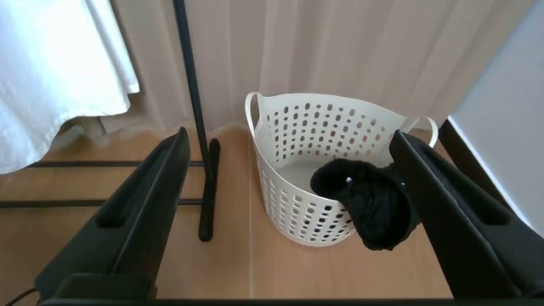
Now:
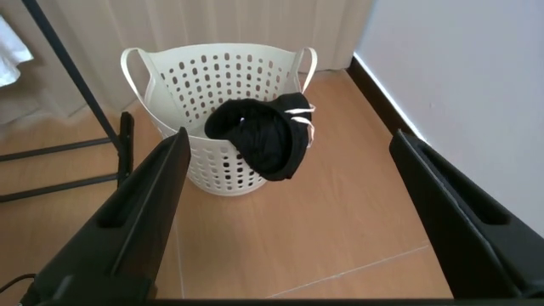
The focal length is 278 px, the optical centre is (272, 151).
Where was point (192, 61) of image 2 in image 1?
[296, 107]
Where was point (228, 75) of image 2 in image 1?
[325, 124]
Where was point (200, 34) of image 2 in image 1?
[302, 79]
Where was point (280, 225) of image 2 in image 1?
[356, 290]
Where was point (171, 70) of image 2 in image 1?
[276, 113]
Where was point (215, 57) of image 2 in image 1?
[318, 106]
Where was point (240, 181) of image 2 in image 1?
[326, 236]
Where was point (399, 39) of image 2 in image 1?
[512, 114]
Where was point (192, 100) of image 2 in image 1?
[285, 142]
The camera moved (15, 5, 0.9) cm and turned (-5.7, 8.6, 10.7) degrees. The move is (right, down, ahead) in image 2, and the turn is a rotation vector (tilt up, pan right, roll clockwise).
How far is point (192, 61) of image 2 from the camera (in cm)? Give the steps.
Same point in image 1: (296, 107)
Lens distortion: small
Without the rotation = (296, 107) rotated by (5.7, -8.6, -10.7) degrees = (243, 78)
Parallax in x = 243 - 192 = 51 px
Pixels from centre = 243 - 272 = -29 px
Depth = (focal length * move right - pixels from centre * move ahead) / parallax = (278 * 15 - (-29) * 0.9) / 51 = (4170 - (-26.1)) / 51 = 4196.1 / 51 = 82.3 cm
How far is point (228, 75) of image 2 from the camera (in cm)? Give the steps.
Same point in image 1: (325, 124)
Lens distortion: small
Without the rotation = (325, 124) rotated by (5.7, -8.6, -10.7) degrees = (275, 91)
Parallax in x = 275 - 228 = 47 px
Pixels from centre = 275 - 272 = 3 px
Depth = (focal length * move right - pixels from centre * move ahead) / parallax = (278 * 15 - 3 * 0.9) / 47 = (4170 - 2.7) / 47 = 4167.3 / 47 = 88.7 cm
